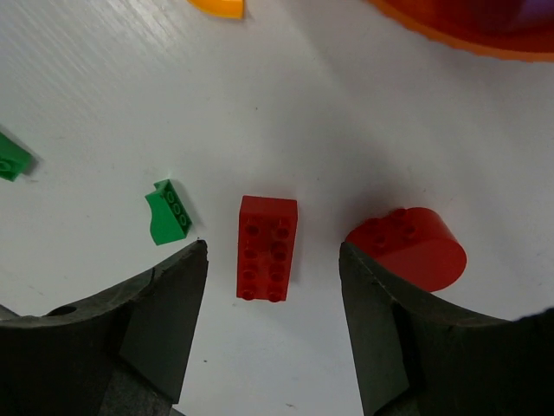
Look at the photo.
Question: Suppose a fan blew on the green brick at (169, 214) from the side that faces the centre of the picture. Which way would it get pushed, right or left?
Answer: Left

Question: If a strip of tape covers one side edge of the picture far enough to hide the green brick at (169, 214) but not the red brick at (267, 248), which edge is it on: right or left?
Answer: Left

